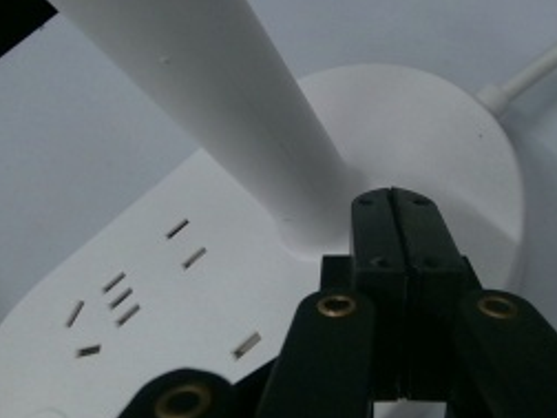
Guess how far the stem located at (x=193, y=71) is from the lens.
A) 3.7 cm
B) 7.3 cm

B)

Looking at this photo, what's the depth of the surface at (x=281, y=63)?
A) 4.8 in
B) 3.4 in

B)

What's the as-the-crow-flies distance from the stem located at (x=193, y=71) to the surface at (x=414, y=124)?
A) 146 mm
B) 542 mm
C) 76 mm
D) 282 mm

C)

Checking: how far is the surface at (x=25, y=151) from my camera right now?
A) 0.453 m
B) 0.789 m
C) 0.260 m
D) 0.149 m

C)

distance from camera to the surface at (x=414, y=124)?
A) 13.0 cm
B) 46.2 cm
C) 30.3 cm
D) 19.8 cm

A)

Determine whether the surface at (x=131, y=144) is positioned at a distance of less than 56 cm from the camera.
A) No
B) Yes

B)

